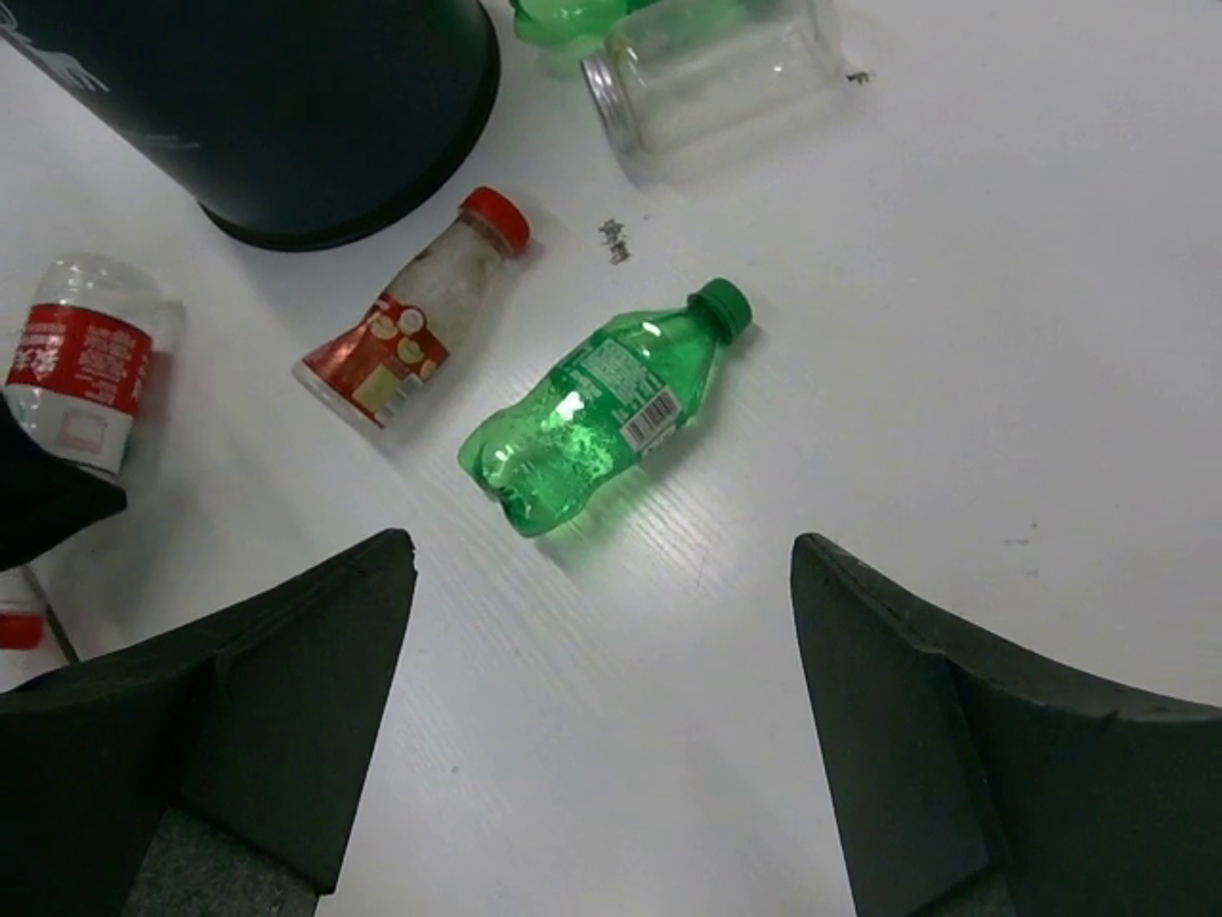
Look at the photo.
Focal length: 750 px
Input: If the green bottle seen at (596, 398) is dragged toward the red-capped bottle seen at (405, 335), which side of the green bottle seen at (596, 398) leads, left or right?
Output: left
Input: Where should a robot be, left or right of the red-capped bottle seen at (405, 335), to pull it away from the side edge of the picture it's nearest?
Output: right
